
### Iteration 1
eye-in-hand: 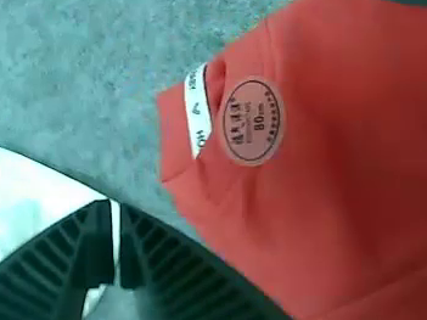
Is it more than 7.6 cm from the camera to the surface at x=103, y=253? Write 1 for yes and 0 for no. 1
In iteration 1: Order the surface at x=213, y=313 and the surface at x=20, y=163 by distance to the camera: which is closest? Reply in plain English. Of the surface at x=213, y=313 and the surface at x=20, y=163, the shallower in depth is the surface at x=213, y=313.

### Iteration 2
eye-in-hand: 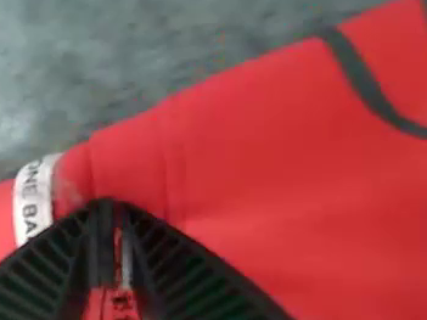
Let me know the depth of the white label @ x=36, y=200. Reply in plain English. Measured from the camera, the white label @ x=36, y=200 is 11.9 cm away.
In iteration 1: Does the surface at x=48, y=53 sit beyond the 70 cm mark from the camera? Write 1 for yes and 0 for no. 0
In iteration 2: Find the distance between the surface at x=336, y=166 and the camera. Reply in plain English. The z-distance from the camera to the surface at x=336, y=166 is 12.5 cm.
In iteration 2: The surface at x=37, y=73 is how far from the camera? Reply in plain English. Along the camera's viewing axis, the surface at x=37, y=73 is 12.6 cm out.
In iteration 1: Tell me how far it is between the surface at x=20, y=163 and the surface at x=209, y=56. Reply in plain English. The distance from the surface at x=20, y=163 to the surface at x=209, y=56 is 11.2 cm.
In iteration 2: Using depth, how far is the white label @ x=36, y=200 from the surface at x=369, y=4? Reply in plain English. Measured point to point, the white label @ x=36, y=200 and the surface at x=369, y=4 are 8.7 cm apart.
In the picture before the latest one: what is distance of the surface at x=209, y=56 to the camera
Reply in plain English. The camera's distance to the surface at x=209, y=56 comes out to 26.3 cm.
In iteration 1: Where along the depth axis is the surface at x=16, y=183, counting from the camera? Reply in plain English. The camera sees the surface at x=16, y=183 at a depth of 27.1 cm.
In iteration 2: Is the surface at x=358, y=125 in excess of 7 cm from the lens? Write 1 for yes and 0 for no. 1
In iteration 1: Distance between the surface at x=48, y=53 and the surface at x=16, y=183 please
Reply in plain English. Measured point to point, the surface at x=48, y=53 and the surface at x=16, y=183 are 7.8 cm apart.
